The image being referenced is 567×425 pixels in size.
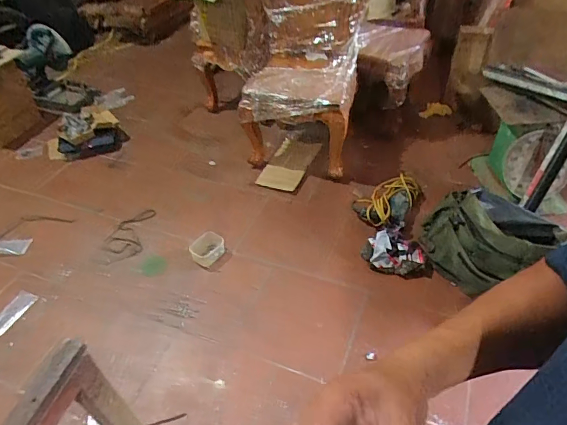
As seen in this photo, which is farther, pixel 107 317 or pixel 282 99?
pixel 282 99

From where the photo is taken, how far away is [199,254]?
174.4cm

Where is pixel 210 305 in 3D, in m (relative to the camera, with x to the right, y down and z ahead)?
(-0.281, 0.356, 1.602)

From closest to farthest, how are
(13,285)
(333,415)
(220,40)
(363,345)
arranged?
(333,415) < (363,345) < (13,285) < (220,40)

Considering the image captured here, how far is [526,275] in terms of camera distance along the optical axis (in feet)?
1.34

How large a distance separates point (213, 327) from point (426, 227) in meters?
0.98

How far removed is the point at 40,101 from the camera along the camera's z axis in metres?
2.50

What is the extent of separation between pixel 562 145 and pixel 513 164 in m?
0.25

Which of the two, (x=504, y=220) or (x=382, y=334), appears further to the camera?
(x=504, y=220)

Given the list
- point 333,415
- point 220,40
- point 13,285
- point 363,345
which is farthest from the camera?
point 220,40

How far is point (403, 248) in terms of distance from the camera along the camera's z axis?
5.720 ft

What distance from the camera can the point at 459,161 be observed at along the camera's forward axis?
2.33 meters

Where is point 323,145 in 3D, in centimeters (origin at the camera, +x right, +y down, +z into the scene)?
(22.6, -38.1, 237.0)

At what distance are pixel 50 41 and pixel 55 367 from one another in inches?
93.48

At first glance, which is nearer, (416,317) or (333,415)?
(333,415)

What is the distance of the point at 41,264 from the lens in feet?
5.84

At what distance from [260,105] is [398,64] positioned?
33.06 inches

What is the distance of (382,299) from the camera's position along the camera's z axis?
1.66 m

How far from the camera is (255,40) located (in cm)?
209.3

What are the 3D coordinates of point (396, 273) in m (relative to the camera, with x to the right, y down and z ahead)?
(0.459, 0.247, 1.704)

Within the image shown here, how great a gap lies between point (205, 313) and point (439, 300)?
0.91 m

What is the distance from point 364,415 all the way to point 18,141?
8.590 feet

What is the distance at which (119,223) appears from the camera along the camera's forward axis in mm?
1927
